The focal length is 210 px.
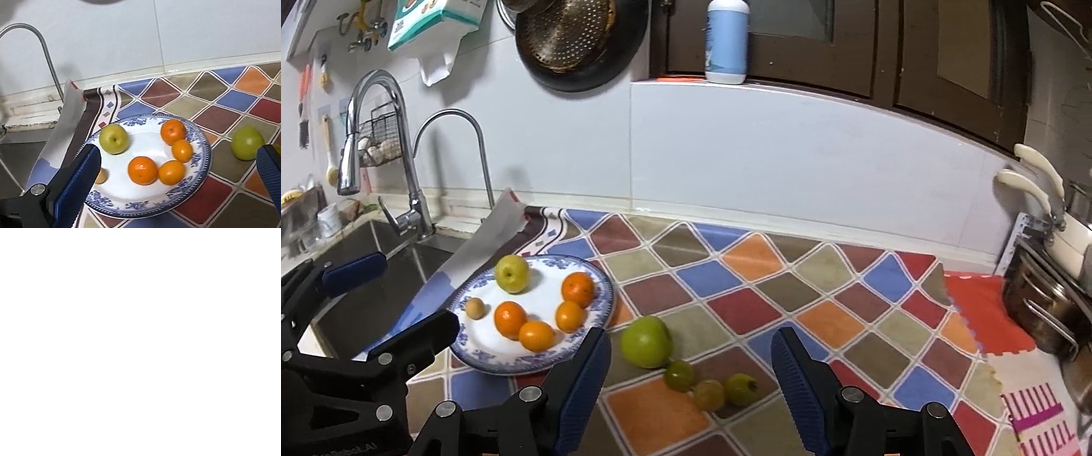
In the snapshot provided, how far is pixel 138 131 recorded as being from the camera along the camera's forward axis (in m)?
0.382

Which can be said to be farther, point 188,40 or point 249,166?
point 188,40

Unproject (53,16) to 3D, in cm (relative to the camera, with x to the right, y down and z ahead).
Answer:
(-21.1, -21.4, 42.1)

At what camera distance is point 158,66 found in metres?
0.476

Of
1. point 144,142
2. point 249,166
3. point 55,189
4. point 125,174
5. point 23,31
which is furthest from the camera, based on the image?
point 23,31

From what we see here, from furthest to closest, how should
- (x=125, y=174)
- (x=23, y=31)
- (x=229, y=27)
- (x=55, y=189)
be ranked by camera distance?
(x=23, y=31), (x=229, y=27), (x=125, y=174), (x=55, y=189)

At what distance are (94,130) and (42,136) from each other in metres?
0.159

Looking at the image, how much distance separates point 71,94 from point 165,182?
0.285 metres

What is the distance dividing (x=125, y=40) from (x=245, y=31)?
0.912 ft

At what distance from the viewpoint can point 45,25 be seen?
433mm

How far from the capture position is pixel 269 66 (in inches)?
16.47

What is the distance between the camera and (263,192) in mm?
222

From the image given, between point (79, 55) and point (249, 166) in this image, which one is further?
point (79, 55)

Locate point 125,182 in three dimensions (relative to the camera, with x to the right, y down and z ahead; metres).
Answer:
(-0.024, 0.098, 0.293)

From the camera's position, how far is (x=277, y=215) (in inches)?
7.42

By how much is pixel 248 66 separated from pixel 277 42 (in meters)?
0.109

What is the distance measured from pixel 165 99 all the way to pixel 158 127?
105 millimetres

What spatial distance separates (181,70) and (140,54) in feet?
0.342

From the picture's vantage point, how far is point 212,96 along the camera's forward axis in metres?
0.435

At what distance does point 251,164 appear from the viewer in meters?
0.264

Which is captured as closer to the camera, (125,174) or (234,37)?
(125,174)

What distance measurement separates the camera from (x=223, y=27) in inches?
16.22

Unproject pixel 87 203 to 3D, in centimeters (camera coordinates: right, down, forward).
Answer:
(-7.4, 12.0, 26.0)
